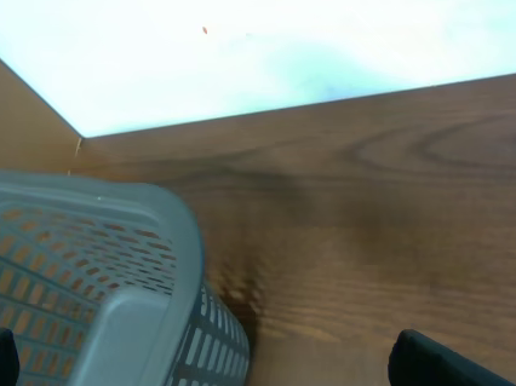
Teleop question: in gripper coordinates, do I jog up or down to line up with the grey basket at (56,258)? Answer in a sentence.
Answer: To aim directly at the grey basket at (56,258), the end effector must shift, in its own frame, down.
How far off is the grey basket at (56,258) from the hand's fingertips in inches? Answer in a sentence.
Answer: The straight-line distance between the gripper tips and the grey basket at (56,258) is 16.2 in.
